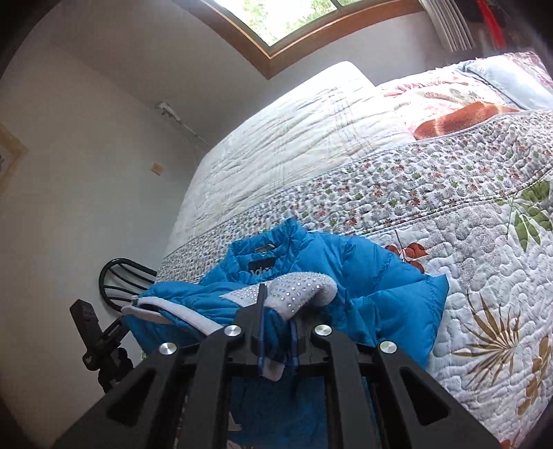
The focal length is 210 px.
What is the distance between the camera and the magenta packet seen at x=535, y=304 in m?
no magenta packet visible

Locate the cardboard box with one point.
cardboard box not found

What's the distance between the point at x=113, y=194 and the point at x=218, y=127 in m?
1.04

